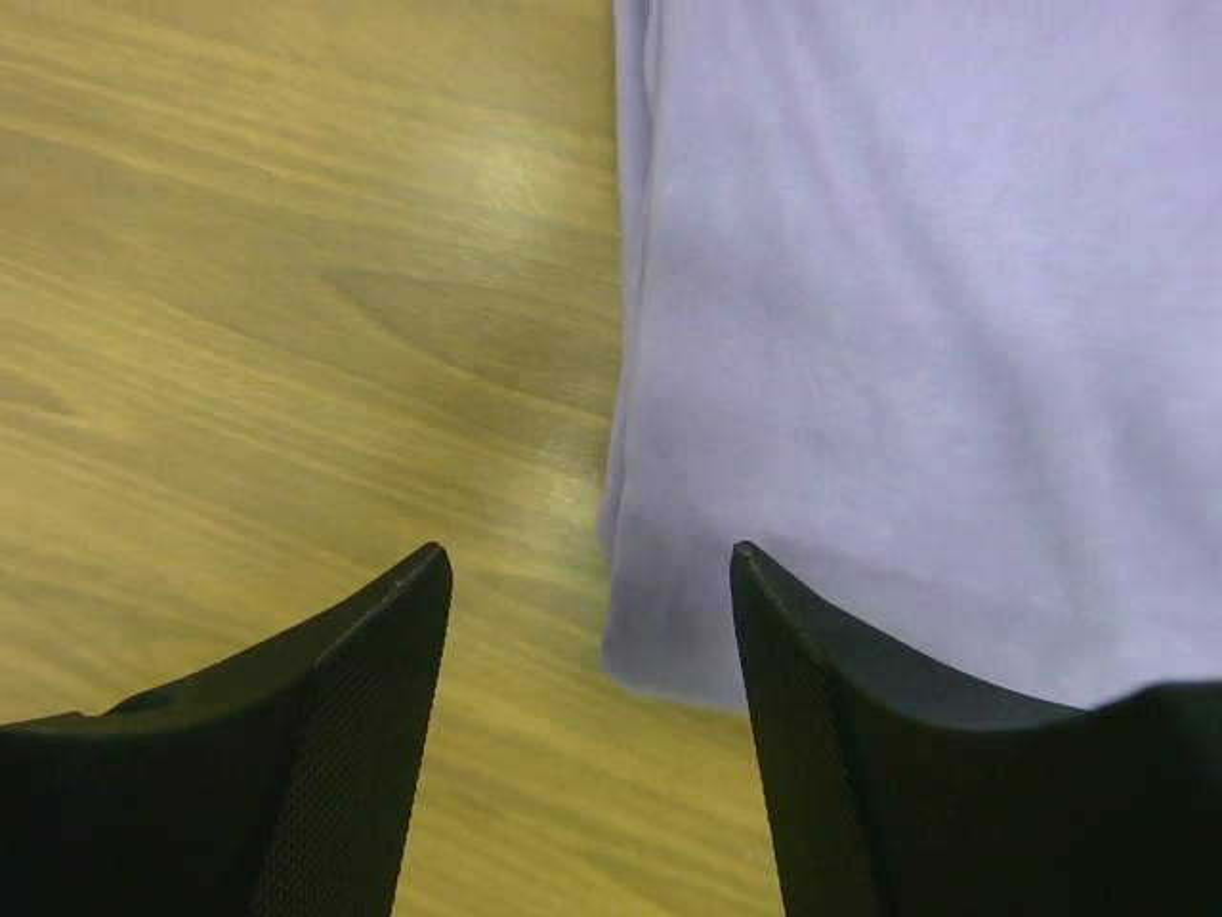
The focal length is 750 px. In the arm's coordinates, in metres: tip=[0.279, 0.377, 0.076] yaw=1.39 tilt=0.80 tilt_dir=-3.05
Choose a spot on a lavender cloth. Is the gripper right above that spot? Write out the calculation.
Lavender cloth: pixel (923, 228)
Going straight down, the gripper lands at: (646, 516)
Gap right in the image ~ 0.067 m
Gap up in the image ~ 0.070 m
Image right, in the arm's axes = (cos(yaw), sin(yaw)) = (cos(1.39), sin(1.39)) = (0.180, 0.984)
Image up, in the arm's axes = (-sin(yaw), cos(yaw)) = (-0.984, 0.180)
Move = gap right * image right + gap up * image up = 0.067 * (0.180, 0.984) + 0.070 * (-0.984, 0.180) = (-0.057, 0.079) m
Target = tip + move = (0.279, 0.377) + (-0.057, 0.079) = (0.222, 0.456) m
Distance to move = sqrt((-0.057)**2 + 0.079**2) = 0.097 m
Lined up (within 0.02 m)? 0.097 >= 0.02, so no
